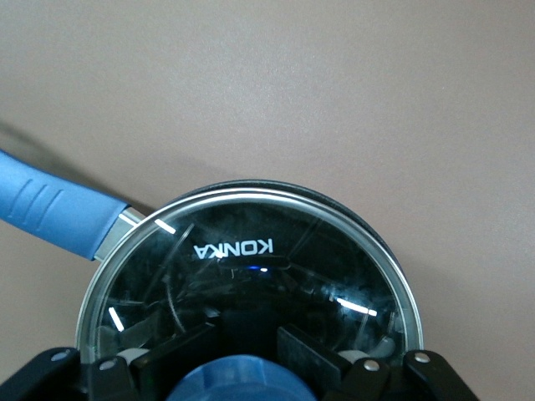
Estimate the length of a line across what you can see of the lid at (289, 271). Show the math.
Actual size: about 15.2 cm
Edges: (98, 271), (402, 272)
Apparent size = sqrt((402 - 98)^2 + (272 - 271)^2) = 304 px
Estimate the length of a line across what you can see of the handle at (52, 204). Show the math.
Actual size: about 3.6 cm
Edges: (39, 236), (63, 179)
Apparent size = sqrt((63 - 39)^2 + (236 - 179)^2) = 62 px
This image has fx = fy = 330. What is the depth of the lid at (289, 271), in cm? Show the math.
Distance = focal length * actual size / apparent size = 330 * 15.2 / 304 = 16.5 cm
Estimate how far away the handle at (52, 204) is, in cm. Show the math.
Distance = focal length * actual size / apparent size = 330 * 3.6 / 62 = 19.2 cm
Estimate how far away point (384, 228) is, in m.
0.242
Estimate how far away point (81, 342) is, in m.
0.165
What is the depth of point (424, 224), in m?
0.241
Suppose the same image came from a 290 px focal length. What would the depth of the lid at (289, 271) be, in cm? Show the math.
Distance = focal length * actual size / apparent size = 290 * 15.2 / 304 = 14.5 cm
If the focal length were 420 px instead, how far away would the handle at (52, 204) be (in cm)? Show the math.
Distance = focal length * actual size / apparent size = 420 * 3.6 / 62 = 24.4 cm
